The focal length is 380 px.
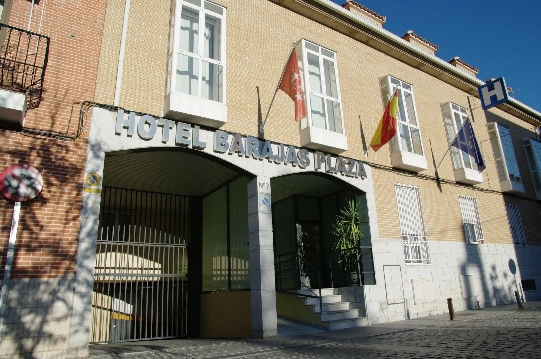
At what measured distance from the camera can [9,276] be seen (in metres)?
5.86

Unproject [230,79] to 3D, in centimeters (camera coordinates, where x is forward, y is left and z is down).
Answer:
(941, 97, -245)

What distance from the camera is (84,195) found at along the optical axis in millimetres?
6715

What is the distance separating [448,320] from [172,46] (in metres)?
9.20

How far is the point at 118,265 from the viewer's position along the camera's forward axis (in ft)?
38.5

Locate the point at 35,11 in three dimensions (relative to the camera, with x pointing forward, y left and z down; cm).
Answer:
(736, 449, -321)

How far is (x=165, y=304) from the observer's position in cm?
1193

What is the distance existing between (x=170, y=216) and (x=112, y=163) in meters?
2.86

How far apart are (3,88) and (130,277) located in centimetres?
718

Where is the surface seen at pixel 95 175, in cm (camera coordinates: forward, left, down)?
(689, 312, -7)

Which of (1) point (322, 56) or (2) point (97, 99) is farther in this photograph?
(1) point (322, 56)

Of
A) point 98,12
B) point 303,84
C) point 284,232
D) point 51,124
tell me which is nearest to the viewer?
point 51,124

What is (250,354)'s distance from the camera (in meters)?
6.00

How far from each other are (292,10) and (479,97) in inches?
392

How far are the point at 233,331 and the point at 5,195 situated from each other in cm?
581

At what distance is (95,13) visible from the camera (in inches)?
315

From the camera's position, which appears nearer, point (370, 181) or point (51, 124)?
point (51, 124)

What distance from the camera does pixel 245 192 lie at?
9.91m

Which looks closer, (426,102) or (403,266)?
(403,266)

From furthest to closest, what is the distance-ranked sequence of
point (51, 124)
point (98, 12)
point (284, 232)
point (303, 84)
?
point (284, 232) > point (303, 84) > point (98, 12) > point (51, 124)

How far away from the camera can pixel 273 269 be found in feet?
27.5

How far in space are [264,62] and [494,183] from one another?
11.0 m

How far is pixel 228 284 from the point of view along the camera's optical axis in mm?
10156
